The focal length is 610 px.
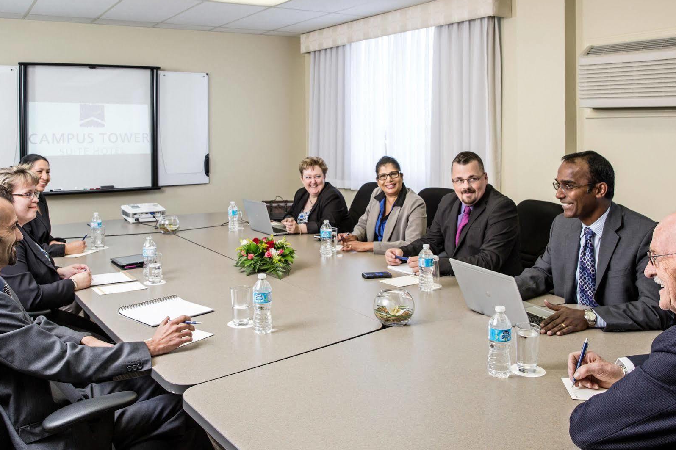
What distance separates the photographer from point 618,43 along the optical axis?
423cm

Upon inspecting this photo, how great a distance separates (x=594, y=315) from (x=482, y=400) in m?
0.80

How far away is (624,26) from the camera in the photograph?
4248 mm

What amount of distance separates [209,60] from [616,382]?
20.5ft

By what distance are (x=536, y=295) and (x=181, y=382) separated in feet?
5.40

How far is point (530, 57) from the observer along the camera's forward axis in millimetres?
4729

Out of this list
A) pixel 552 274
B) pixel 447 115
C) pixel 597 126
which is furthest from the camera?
pixel 447 115

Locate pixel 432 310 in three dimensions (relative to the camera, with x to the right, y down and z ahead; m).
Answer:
(0.39, 0.36, 2.59)

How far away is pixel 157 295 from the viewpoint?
288cm

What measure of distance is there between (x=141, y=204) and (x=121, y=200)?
46.9 inches

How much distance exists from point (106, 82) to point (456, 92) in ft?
12.0

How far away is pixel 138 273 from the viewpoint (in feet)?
11.1

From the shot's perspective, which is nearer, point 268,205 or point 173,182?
point 268,205

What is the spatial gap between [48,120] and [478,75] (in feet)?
13.9

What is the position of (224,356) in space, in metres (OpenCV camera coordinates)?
(-0.38, 0.44, 2.08)

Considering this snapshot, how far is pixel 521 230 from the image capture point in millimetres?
4556

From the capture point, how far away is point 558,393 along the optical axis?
1762 millimetres

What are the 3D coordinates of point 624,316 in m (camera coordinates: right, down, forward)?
(1.04, 0.33, 2.27)

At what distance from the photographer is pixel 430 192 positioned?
5.26 m

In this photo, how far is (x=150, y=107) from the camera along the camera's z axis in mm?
6663

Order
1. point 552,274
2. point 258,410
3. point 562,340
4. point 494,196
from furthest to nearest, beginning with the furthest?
point 494,196 → point 552,274 → point 562,340 → point 258,410

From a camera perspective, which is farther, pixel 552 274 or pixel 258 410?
pixel 552 274

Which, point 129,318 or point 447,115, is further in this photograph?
point 447,115
